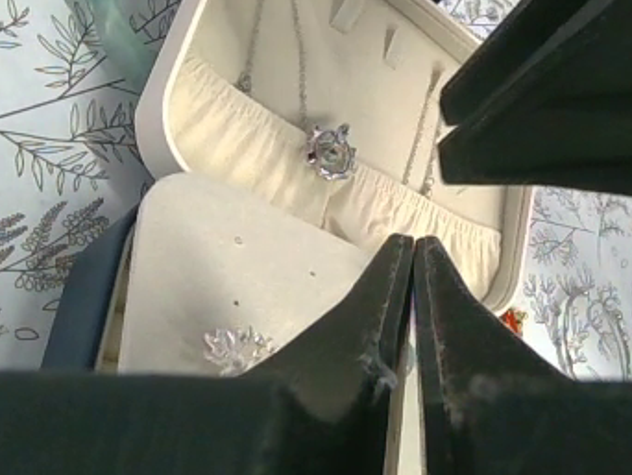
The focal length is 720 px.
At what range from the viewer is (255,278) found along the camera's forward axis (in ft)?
0.63

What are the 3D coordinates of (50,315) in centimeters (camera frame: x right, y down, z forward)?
(-6.7, 1.9, 19.7)

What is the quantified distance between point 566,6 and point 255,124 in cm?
10.2

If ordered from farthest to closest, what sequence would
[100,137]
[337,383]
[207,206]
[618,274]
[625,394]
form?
[618,274] > [100,137] > [207,206] > [337,383] > [625,394]

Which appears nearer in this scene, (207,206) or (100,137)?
(207,206)

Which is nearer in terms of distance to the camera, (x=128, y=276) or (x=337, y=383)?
(x=337, y=383)

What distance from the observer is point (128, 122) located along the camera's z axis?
228 millimetres

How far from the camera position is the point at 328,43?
25.1 centimetres

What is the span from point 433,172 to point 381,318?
0.18 meters

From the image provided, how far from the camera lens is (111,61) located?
0.23 metres

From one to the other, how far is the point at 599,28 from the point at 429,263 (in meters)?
0.08

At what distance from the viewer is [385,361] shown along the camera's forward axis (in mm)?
87

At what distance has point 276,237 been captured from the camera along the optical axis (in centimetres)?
20.6

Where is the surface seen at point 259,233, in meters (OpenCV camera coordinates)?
(-0.015, -0.001, 0.203)

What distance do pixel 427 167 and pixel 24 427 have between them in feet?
0.81

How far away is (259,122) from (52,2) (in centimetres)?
7.1

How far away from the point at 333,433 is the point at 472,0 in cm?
39.7

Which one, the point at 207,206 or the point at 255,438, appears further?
the point at 207,206

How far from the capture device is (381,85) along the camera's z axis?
26.4cm

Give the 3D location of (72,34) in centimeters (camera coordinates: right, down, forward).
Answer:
(-7.3, -6.2, 22.5)

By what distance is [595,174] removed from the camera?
0.622 feet

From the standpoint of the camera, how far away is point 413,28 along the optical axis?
275 mm

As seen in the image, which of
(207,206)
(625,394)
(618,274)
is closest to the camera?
(625,394)
